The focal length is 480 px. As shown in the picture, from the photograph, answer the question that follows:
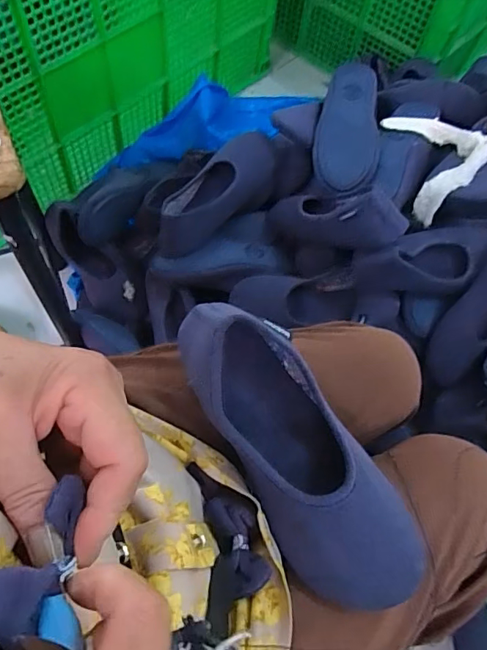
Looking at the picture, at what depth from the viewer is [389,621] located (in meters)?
0.346

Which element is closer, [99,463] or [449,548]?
[99,463]

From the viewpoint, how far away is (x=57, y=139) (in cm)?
97.3

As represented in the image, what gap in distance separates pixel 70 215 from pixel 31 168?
0.233 metres

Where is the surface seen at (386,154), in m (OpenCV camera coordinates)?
(0.223, -0.268, 0.809)

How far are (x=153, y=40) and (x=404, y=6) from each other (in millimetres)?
572

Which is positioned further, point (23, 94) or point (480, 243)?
point (23, 94)

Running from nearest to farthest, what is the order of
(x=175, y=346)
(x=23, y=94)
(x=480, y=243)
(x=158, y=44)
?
(x=175, y=346) < (x=480, y=243) < (x=23, y=94) < (x=158, y=44)

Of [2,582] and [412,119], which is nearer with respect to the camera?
[2,582]

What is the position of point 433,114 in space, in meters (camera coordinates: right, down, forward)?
(0.301, -0.336, 0.831)

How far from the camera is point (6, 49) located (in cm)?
77.6

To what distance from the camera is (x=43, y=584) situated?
0.555ft

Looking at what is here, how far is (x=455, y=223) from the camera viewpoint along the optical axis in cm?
80.4

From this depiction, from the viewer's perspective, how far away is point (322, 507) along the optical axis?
0.331 meters

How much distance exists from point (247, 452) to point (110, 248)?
66.6cm

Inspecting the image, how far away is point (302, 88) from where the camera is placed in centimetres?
139.3

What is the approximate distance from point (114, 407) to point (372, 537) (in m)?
0.221

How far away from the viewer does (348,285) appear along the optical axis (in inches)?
31.18

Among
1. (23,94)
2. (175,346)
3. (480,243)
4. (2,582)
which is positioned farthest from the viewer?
(23,94)

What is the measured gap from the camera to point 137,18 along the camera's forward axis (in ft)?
3.061

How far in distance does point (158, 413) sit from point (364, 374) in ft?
0.616

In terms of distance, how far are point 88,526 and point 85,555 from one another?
0.011 meters

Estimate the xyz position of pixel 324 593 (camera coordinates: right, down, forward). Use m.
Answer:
(0.055, 0.189, 0.334)
